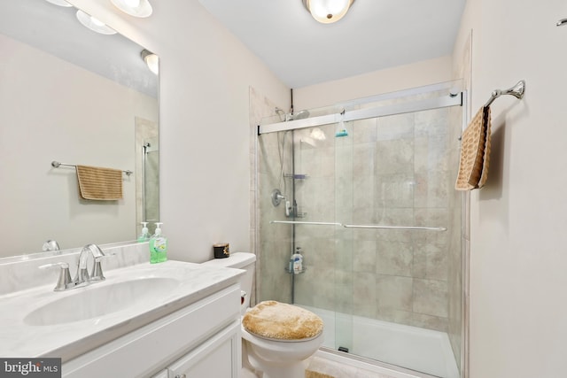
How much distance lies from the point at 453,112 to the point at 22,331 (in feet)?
7.81

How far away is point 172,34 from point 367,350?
2.53 metres

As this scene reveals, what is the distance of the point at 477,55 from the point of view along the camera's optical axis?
1351mm

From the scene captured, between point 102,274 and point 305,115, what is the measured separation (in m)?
1.90

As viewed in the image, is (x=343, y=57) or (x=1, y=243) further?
(x=343, y=57)

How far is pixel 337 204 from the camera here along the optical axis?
2.24 meters

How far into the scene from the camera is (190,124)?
161cm

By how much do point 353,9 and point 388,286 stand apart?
2287 mm

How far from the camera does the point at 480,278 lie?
1210mm

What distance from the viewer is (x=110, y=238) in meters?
1.18

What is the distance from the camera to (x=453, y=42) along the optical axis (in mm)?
2086

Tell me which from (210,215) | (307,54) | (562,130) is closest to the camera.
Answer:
(562,130)

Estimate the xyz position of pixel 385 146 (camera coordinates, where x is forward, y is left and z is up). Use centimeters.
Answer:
(224, -92, 38)

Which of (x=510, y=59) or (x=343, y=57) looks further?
(x=343, y=57)

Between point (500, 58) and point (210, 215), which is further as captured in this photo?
point (210, 215)

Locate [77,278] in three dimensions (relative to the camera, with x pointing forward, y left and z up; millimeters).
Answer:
(946, 779, -338)

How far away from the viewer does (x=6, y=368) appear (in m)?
0.49

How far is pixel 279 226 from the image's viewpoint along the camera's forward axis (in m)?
2.46

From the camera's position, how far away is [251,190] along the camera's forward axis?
2.24m

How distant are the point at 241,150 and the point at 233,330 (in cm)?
142

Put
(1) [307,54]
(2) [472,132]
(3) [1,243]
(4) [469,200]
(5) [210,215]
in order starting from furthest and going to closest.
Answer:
(1) [307,54]
(5) [210,215]
(4) [469,200]
(2) [472,132]
(3) [1,243]

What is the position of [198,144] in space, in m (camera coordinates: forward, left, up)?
(1.68, 0.57, 0.30)

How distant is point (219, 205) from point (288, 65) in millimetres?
1570
